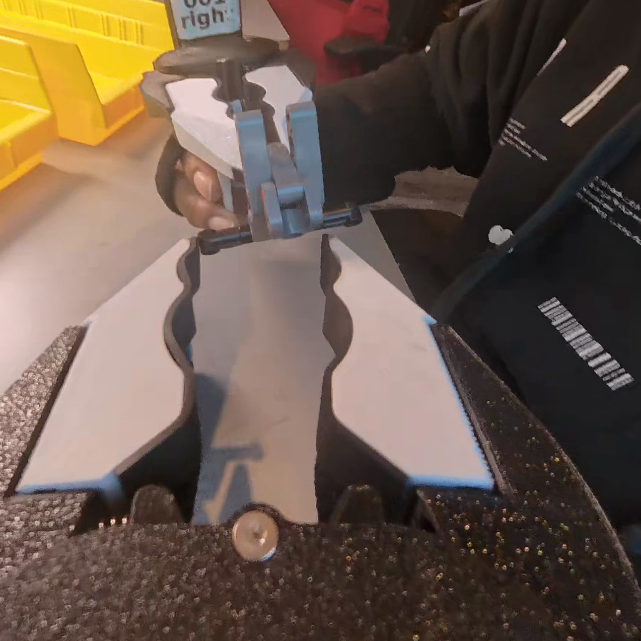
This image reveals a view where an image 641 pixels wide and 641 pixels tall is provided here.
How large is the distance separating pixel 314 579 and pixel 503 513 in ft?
0.101

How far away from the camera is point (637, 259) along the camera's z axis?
199 mm

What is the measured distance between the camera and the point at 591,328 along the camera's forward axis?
0.696ft

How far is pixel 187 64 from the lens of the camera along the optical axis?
0.638 ft

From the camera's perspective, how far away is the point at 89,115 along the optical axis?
1.151 ft

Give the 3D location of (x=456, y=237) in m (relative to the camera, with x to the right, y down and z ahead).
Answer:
(0.103, -0.069, 0.329)

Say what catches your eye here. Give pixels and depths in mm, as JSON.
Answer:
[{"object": "black axle", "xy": [224, 238], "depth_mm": 135}]

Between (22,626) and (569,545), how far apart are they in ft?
0.228

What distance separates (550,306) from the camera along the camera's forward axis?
23.1 cm

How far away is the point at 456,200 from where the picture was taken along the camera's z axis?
0.521 meters

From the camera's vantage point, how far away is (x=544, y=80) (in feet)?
0.868

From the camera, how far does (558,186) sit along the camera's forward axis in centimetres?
23.4

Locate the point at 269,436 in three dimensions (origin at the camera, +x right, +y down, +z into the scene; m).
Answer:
(-0.032, 0.064, 0.235)
